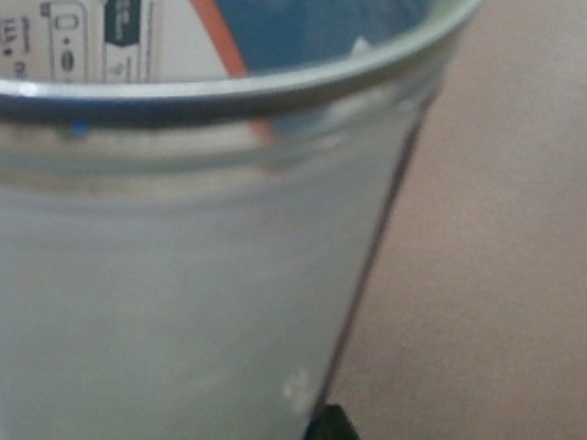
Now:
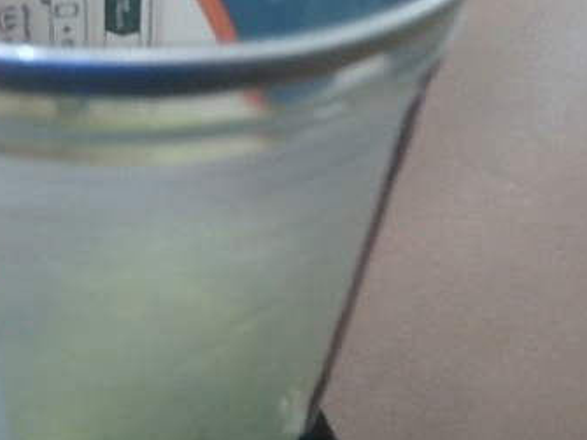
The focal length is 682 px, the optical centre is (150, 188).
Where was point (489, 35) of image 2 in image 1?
[493, 42]
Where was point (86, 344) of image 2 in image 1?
[97, 363]
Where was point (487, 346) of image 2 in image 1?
[492, 355]
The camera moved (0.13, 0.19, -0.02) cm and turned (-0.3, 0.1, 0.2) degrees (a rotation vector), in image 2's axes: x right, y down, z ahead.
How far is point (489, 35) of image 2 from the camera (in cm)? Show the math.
In image 1: (493, 42)
Lens distortion: small
Without the rotation = (493, 42) rotated by (0.3, -0.1, -0.2) degrees = (491, 37)
Disparity in x = 491 - 489 = 2 px, too small to triangulate
Estimated depth ≈ 51.7 cm
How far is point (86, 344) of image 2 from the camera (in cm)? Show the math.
In image 1: (97, 363)
Lens distortion: small
Without the rotation = (97, 363) rotated by (0.3, -0.1, -0.2) degrees = (96, 359)
Disparity in y = 359 - 344 = 15 px
Pixels from centre = 359 - 188 = 171 px
Depth = (focal length * move down - pixels from centre * move ahead) / disparity = (682 * 0.19 - 171 * (-0.02)) / 15 = (129.58 - (-3.42)) / 15 = 133 / 15 = 8.9 cm
